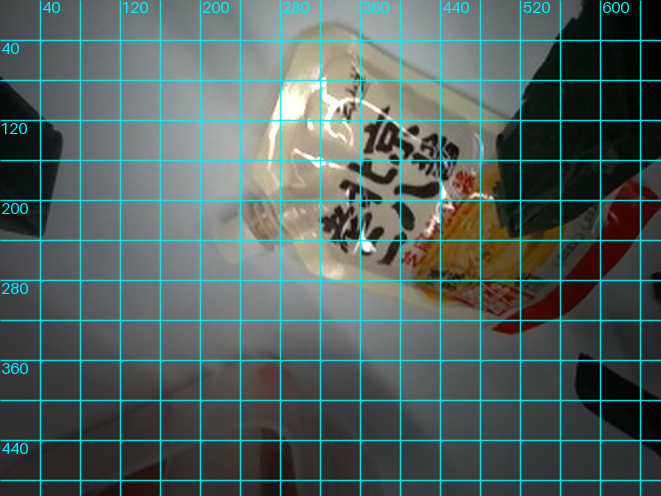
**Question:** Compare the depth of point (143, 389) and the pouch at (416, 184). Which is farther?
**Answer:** point (143, 389)

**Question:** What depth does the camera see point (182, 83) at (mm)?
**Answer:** 161

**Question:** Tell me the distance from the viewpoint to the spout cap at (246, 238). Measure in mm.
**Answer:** 176

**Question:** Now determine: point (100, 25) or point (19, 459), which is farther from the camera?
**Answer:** point (19, 459)

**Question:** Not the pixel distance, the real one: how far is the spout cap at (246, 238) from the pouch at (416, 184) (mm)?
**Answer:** 69

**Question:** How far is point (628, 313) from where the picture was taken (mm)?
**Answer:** 237

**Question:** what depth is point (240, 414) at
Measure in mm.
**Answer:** 190

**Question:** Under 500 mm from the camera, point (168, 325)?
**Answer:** yes

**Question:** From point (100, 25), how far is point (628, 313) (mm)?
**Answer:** 273

